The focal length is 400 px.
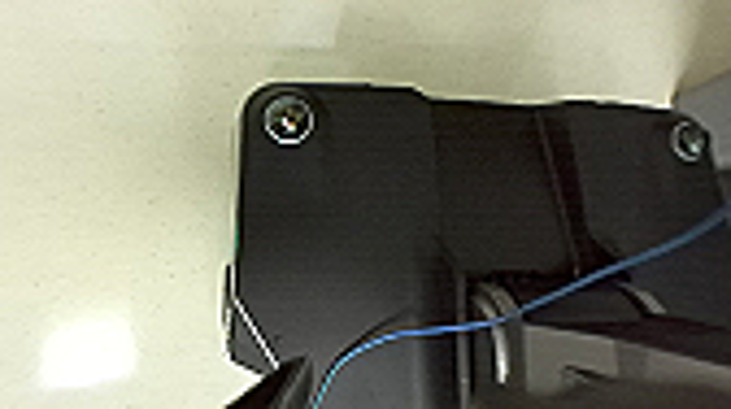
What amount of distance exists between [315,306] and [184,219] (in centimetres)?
39.3

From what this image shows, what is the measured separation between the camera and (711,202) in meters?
0.531

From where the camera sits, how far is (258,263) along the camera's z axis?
0.409m

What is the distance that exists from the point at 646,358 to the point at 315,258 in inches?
11.33

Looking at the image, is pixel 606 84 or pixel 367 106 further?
pixel 606 84

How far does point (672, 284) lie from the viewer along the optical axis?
487mm

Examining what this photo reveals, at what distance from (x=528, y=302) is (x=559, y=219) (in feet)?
0.650

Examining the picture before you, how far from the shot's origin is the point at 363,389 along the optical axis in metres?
0.386

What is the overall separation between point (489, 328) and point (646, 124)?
1.306 feet

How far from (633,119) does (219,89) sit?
66.4 cm

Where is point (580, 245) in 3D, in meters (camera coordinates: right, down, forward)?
(0.267, 0.051, 0.488)

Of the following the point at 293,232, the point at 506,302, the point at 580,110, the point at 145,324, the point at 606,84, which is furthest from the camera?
the point at 606,84

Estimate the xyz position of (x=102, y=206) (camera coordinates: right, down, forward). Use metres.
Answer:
(-0.445, 0.003, 0.668)

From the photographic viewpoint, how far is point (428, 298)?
412 millimetres

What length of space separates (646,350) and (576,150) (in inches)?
13.22

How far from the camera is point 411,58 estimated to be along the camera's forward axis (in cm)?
80.3

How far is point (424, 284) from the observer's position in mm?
416

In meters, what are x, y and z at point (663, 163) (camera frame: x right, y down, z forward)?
(0.401, -0.056, 0.530)

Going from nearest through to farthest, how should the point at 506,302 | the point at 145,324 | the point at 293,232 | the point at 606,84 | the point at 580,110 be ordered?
the point at 506,302 < the point at 293,232 < the point at 580,110 < the point at 145,324 < the point at 606,84

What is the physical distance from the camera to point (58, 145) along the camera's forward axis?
669 millimetres

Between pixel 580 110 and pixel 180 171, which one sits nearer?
pixel 580 110

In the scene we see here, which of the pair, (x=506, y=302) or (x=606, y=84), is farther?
(x=606, y=84)

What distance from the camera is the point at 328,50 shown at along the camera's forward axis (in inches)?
30.27
